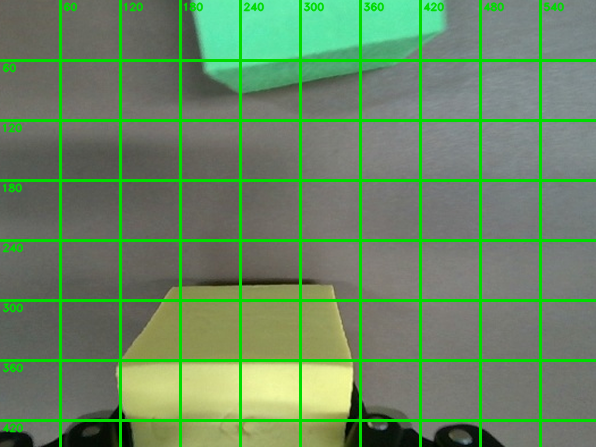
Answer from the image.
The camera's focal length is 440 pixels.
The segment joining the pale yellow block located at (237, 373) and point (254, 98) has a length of 0.103 meters.
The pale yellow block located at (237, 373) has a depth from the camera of 0.108 meters.
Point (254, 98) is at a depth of 0.167 meters.
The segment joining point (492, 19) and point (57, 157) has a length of 0.175 meters.
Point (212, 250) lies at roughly 0.179 meters from the camera.
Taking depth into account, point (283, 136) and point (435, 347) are 0.108 meters apart.
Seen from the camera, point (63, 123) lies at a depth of 0.170 meters.
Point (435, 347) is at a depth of 0.186 meters.
